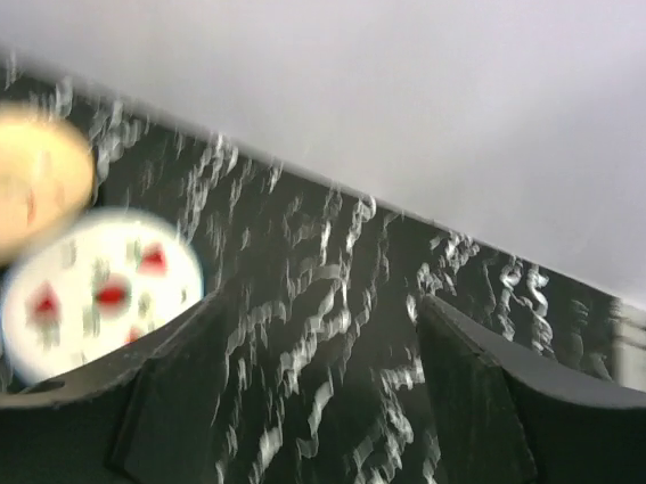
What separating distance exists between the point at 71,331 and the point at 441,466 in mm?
420

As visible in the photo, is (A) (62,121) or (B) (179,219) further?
(A) (62,121)

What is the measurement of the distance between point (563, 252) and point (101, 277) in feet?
1.894

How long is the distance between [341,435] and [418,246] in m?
0.264

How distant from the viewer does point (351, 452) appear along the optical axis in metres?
0.465

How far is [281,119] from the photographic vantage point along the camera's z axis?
0.563 m

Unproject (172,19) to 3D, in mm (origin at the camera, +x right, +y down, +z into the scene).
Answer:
(-166, -246, 493)

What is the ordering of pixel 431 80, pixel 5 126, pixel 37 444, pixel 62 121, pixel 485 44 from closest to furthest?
pixel 37 444 < pixel 485 44 < pixel 431 80 < pixel 5 126 < pixel 62 121

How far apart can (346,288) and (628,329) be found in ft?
1.299

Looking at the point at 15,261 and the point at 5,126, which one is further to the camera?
the point at 5,126

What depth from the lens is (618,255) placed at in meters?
0.560

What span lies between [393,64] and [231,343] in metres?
0.344

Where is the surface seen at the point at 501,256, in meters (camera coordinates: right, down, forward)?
(0.249, 0.021, 0.619)

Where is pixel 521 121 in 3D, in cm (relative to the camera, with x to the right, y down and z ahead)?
(20.1, -12.2, 45.0)

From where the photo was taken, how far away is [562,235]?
0.563 meters

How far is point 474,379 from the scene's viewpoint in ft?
0.298

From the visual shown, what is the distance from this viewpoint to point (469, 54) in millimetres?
411

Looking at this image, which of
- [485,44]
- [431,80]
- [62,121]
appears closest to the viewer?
[485,44]

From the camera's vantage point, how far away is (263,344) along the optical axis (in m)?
0.506

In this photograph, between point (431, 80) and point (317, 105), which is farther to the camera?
point (317, 105)

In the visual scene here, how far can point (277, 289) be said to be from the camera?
0.541 m

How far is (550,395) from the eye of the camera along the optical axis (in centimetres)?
6.7

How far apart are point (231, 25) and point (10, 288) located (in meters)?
0.366
